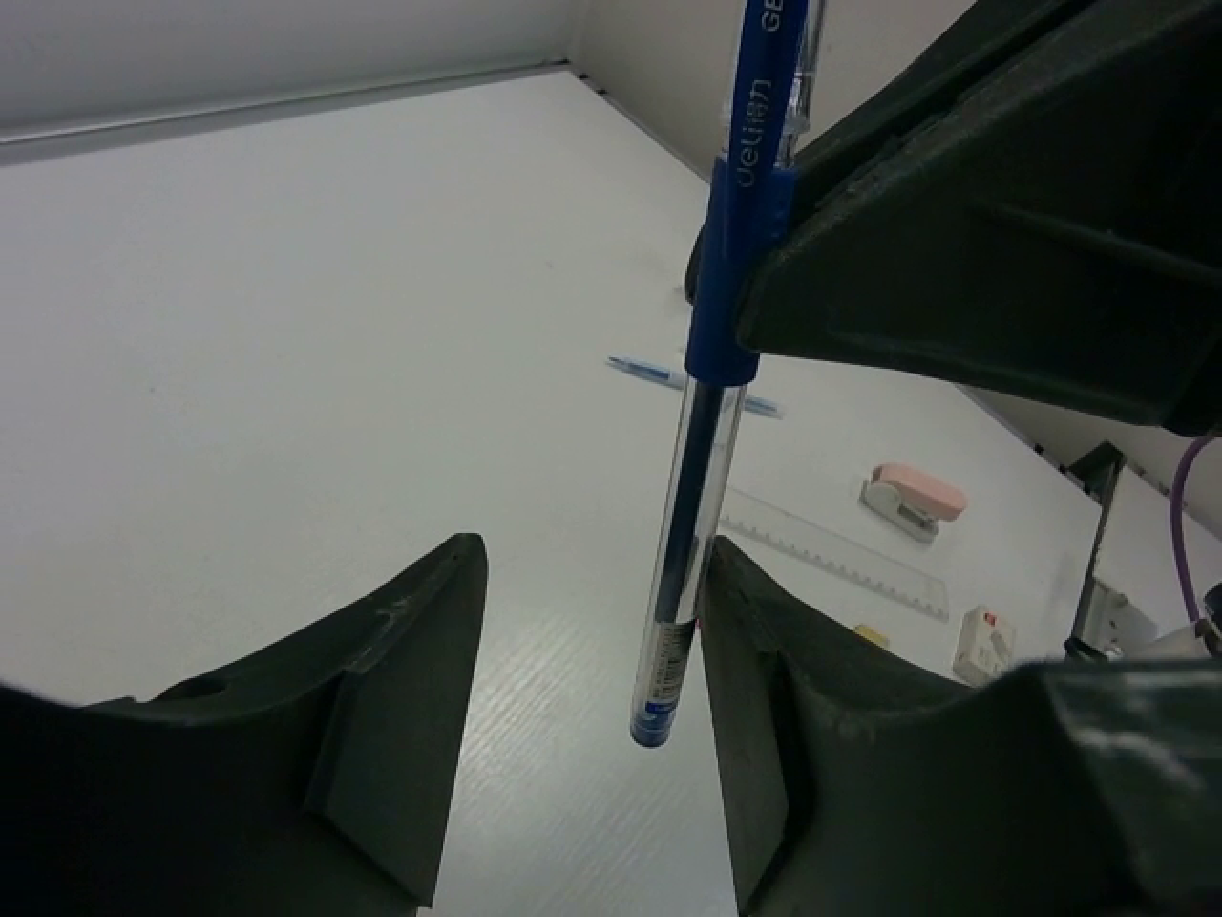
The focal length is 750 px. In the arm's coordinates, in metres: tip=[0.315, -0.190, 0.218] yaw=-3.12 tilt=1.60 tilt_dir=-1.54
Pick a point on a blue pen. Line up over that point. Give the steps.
Blue pen: pixel (778, 42)
Going straight down, the gripper lands at: (586, 550)
Gap right in the image ≈ -0.012 m, ignoring height (the point only appears right of the landing spot because of the viewpoint)
Gap up in the image ≈ 0.002 m
Image right, in the arm's axes = (cos(yaw), sin(yaw)) = (cos(-3.12), sin(-3.12)) = (-1.000, -0.022)
Image up, in the arm's axes = (-sin(yaw), cos(yaw)) = (0.022, -1.000)
Move = gap right · image right + gap up · image up = -0.012 · (-1.000, -0.022) + 0.002 · (0.022, -1.000) = (0.012, -0.002) m
Goal = tip + move = (0.315, -0.190) + (0.012, -0.002) = (0.327, -0.192) m
Length of the move = √(0.012² + (-0.002)²) = 0.012 m
Lined up before moving (within 0.02 m)? 0.012 < 0.02, so yes
